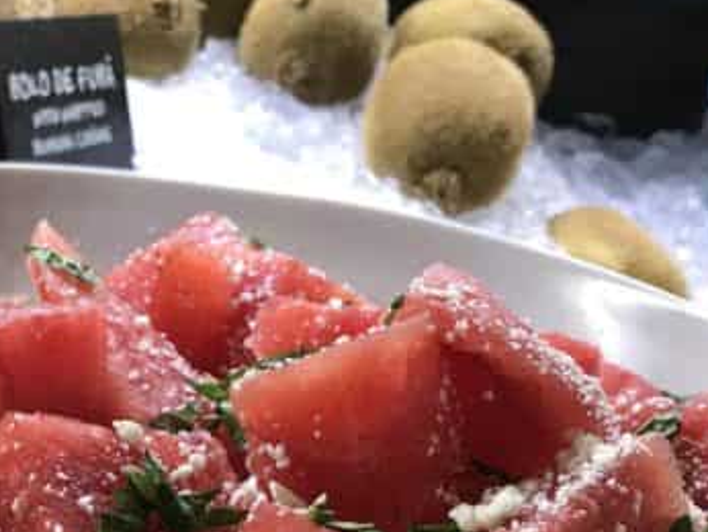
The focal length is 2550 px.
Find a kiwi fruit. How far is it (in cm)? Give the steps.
Pixel: (449, 123)
Opposite edges: (432, 39), (465, 209)
Size in pixels = sqrt((465 - 432)^2 + (209 - 39)^2) = 173 px
True size ≈ 5.7 cm
Depth = focal length * true size / size in pixels = 2550 * 5.7 / 173 = 84.0 cm
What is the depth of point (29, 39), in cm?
77.2
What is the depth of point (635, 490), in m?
0.541
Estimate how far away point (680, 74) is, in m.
0.941
